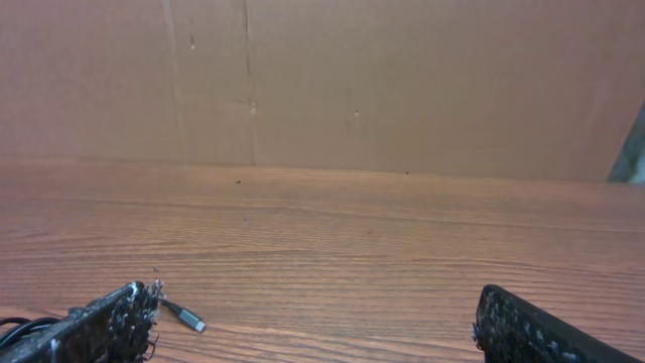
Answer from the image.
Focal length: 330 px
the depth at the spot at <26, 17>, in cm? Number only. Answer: 57.5
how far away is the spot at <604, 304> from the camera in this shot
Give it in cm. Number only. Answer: 33.3
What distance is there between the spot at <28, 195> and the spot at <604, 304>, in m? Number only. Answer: 0.802
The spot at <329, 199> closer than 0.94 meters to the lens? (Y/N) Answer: Y
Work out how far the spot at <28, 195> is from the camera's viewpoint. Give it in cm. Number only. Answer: 53.3
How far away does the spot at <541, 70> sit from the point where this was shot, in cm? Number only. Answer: 53.5
